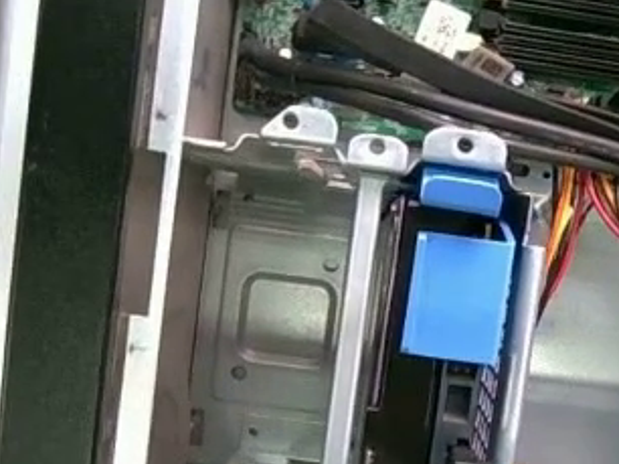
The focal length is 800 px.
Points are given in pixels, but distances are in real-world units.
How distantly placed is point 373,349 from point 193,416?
0.559ft

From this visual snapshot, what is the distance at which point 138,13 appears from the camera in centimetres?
15.3

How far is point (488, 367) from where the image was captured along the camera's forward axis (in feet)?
0.552

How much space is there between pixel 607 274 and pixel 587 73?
8.3 cm

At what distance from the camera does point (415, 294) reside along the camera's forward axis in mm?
166

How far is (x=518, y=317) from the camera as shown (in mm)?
171

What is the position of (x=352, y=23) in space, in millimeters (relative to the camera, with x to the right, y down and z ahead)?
(14, -62, 244)

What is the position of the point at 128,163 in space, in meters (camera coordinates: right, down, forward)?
(-0.033, -0.012, 0.155)

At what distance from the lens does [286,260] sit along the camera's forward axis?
0.325 m

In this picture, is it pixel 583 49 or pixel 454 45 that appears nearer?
pixel 454 45

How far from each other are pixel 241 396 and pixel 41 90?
19.5 centimetres

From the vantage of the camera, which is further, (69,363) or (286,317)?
(286,317)

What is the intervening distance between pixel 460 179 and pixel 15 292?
8.8 cm

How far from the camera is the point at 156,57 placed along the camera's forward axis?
159mm

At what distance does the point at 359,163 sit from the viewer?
16.5 cm

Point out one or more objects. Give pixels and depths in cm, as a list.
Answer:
- drive cage (255, 319): 32.6 cm
- disk (448, 400): 17.2 cm

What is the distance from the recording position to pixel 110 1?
0.153m
